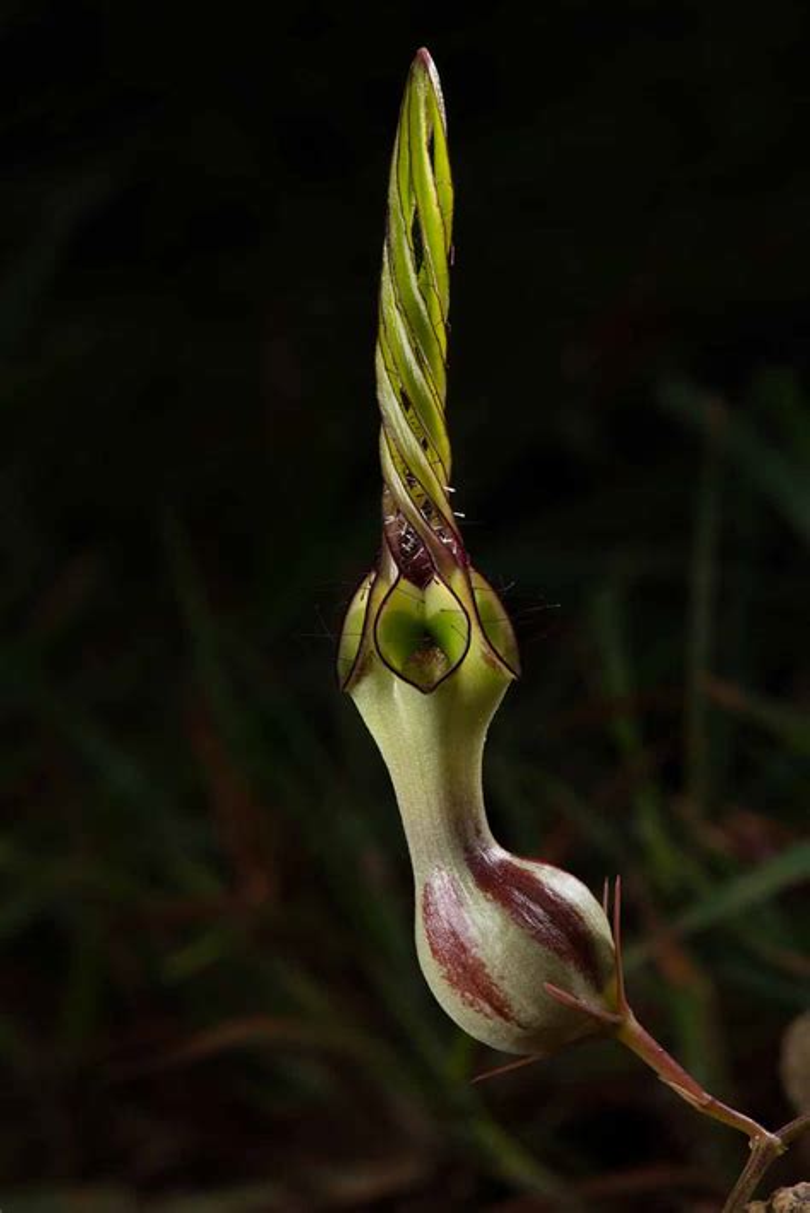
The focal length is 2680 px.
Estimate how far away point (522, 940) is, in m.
0.14
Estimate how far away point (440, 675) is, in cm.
13.6
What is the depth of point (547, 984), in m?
0.14
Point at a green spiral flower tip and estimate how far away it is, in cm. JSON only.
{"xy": [416, 434], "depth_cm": 13.1}
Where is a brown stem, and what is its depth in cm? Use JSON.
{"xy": [689, 1084], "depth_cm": 13.1}
